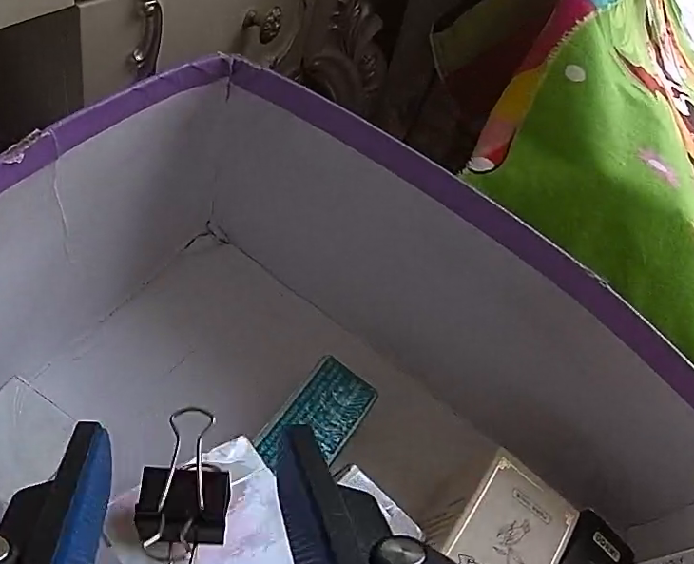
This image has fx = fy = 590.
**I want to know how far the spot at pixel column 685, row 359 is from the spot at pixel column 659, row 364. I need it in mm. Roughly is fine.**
11 millimetres

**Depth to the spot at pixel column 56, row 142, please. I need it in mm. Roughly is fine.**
176 millimetres

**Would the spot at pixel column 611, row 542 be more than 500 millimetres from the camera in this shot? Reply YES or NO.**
NO

